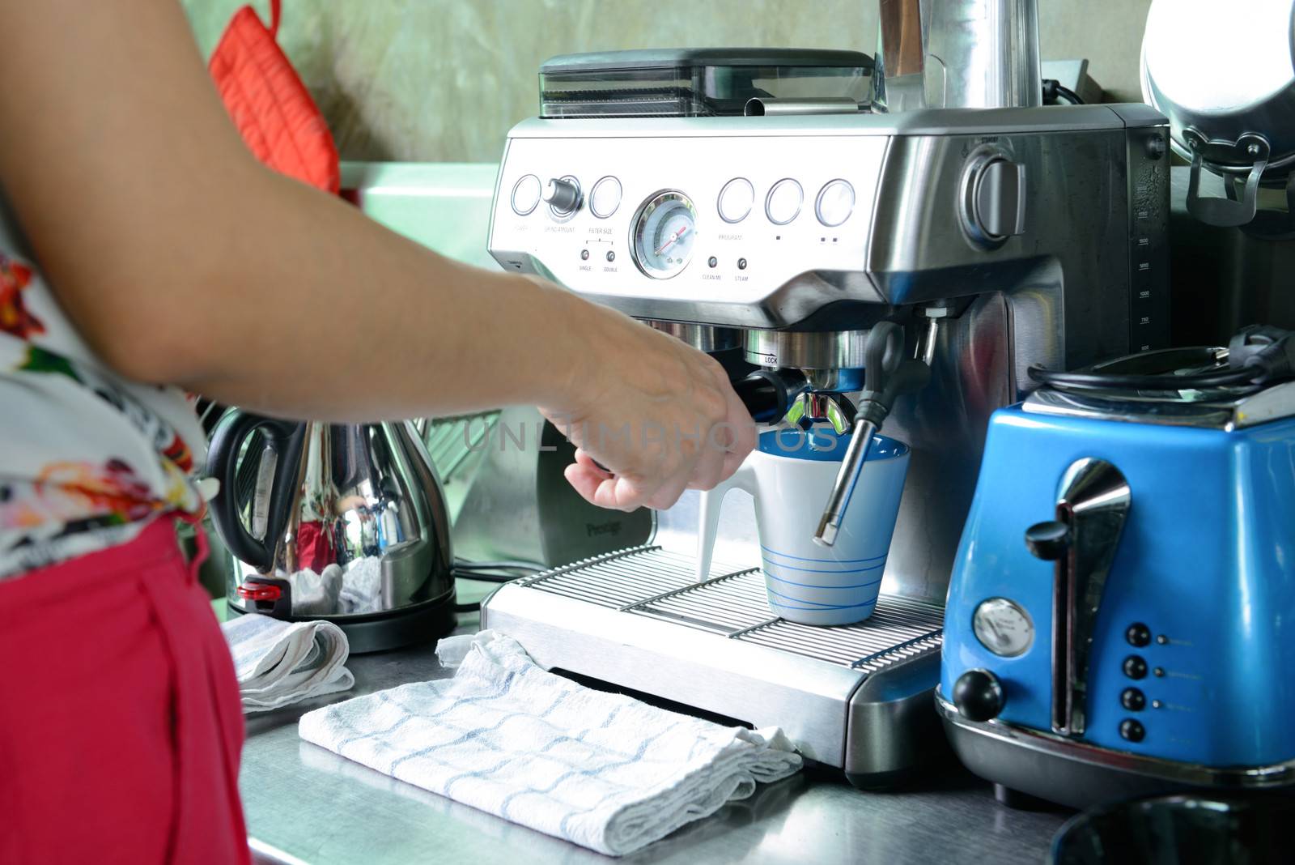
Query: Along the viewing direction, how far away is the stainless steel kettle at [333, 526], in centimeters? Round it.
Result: Looking through the camera, the stainless steel kettle at [333, 526] is about 133 cm away.
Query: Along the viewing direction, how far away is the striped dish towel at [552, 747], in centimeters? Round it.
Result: Looking through the camera, the striped dish towel at [552, 747] is about 113 cm away.
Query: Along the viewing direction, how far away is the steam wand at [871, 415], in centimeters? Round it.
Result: Looking through the camera, the steam wand at [871, 415] is about 108 cm away.
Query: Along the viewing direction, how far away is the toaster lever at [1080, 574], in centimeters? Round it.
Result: Looking through the camera, the toaster lever at [1080, 574] is about 101 cm away.
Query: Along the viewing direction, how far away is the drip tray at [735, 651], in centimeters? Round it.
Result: Looking through the camera, the drip tray at [735, 651] is about 115 cm away.
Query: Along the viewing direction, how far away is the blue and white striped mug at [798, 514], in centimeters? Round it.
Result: Looking through the camera, the blue and white striped mug at [798, 514] is about 117 cm away.
